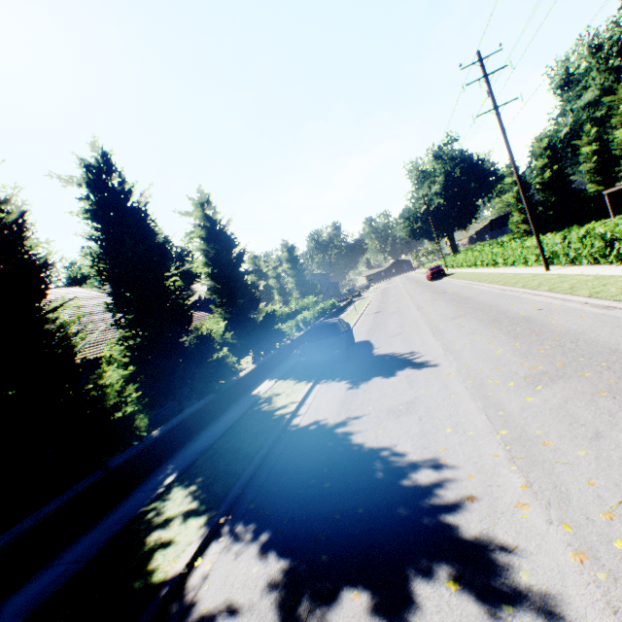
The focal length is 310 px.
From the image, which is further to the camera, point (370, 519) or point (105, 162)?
point (105, 162)

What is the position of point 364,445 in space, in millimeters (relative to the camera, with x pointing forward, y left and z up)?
(5730, -994, -2480)

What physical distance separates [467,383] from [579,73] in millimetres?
65231

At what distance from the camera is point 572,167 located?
54844 millimetres

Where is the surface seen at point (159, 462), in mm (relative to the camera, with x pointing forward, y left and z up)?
(8250, 4009, -4009)

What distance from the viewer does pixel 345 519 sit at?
13.4 ft

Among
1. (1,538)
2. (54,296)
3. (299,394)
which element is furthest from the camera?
(54,296)

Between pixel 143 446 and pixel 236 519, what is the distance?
4.32 meters

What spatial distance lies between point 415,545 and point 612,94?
7197 cm

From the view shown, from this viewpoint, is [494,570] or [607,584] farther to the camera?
[494,570]

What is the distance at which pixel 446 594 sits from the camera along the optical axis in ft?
9.07

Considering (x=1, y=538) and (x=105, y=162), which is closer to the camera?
(x=1, y=538)

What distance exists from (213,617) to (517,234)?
54628 mm

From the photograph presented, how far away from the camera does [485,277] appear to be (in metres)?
23.0

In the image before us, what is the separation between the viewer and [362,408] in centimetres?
744

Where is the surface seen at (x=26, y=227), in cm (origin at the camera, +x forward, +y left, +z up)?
(788, 721, 211)

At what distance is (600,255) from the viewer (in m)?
13.2

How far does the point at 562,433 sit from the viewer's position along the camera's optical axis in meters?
4.25

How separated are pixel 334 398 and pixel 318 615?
585 cm

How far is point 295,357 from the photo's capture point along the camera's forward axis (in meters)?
17.3

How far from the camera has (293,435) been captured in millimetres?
7301

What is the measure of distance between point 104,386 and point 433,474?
8.38 metres

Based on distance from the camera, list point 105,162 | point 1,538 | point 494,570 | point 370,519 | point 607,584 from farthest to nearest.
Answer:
point 105,162, point 1,538, point 370,519, point 494,570, point 607,584
